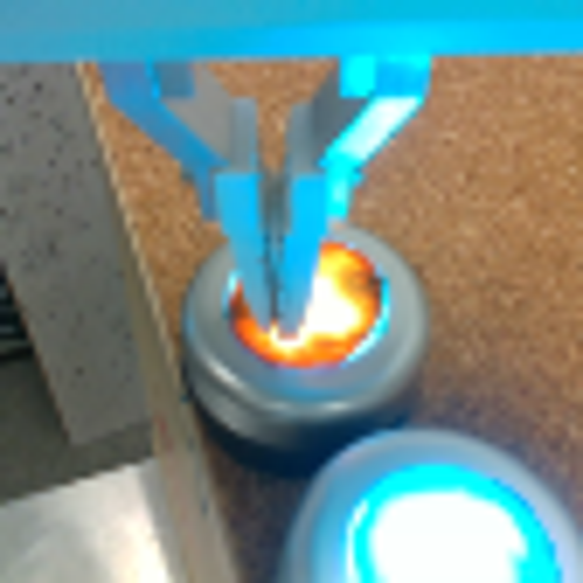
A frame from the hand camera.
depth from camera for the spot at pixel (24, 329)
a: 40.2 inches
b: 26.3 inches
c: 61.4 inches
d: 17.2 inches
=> c: 61.4 inches
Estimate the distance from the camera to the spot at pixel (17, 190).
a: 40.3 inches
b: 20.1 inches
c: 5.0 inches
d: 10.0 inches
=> a: 40.3 inches
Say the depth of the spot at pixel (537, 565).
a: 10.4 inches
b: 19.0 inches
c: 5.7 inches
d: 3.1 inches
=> c: 5.7 inches
